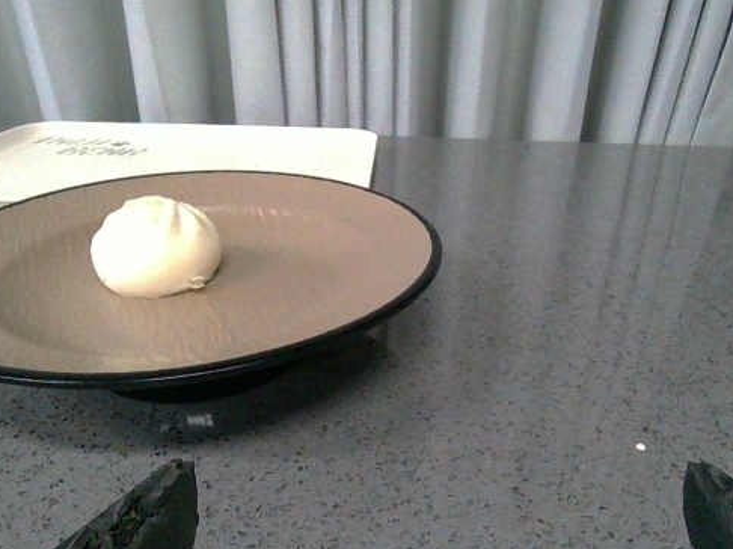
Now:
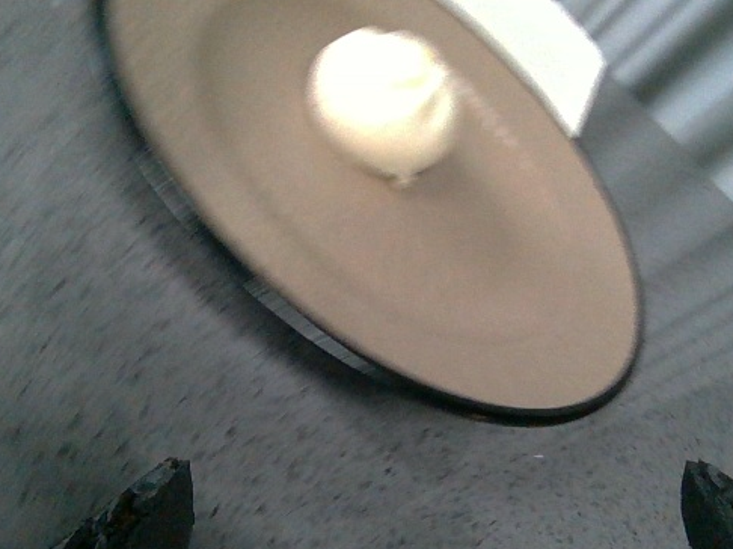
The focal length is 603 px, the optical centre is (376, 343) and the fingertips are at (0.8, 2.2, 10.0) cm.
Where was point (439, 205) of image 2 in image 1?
[250, 281]
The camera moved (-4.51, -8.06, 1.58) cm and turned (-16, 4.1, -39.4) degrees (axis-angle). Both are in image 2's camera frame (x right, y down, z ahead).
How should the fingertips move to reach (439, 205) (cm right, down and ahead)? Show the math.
In image 1: (250, 281)
Lens distortion: small
With the camera's turn undone = (250, 281) rotated by (16, -4.1, 39.4) degrees = (330, 21)
Shift in y = 21 - 205 = -184 px
Pixels from centre = 21 - 343 = -322 px
Depth = (focal length × move down - pixels from centre × move ahead) / shift = (603 × (-8.06) - (-322) × 1.58) / (-184) = (-4860.18 - (-508.76)) / (-184) = -4351.42 / (-184) = 23.6 cm
Right of the camera = (x - centre x) × depth / focal length = (439 - 376) × 23.6 / 603 = 2.5 cm
Down from the camera = (y - centre y) × depth / focal length = (205 - 343) × 23.6 / 603 = -5.4 cm
From the fingertips = (right, down, depth) - fingertips = (2.5, -5.4, 23.6) - (0.8, 2.2, 10.0) = (1.7, -7.6, 13.6) cm
Would the fingertips close on that exact spot? no
